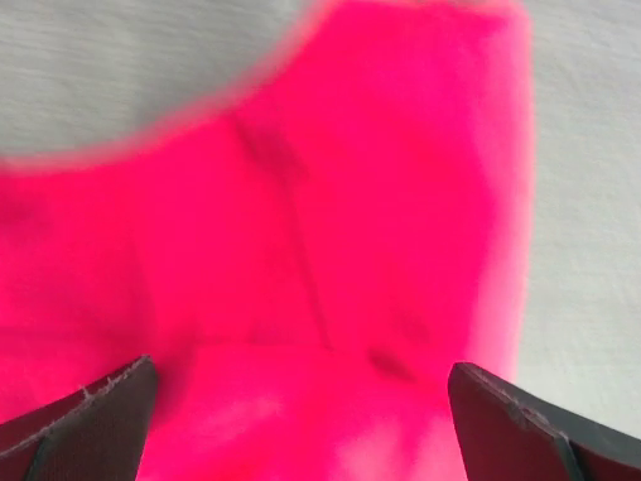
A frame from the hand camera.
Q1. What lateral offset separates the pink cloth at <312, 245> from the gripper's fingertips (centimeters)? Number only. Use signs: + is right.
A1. 0.2

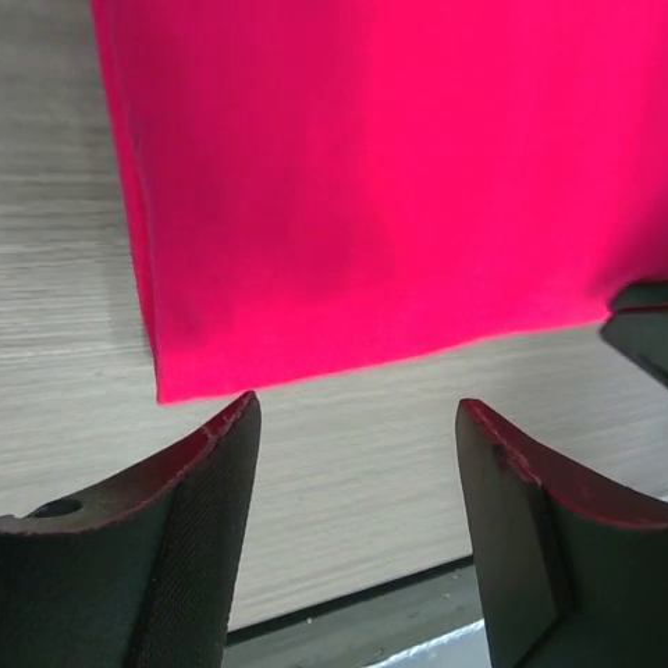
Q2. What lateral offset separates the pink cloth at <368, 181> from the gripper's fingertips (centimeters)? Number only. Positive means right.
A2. 0.2

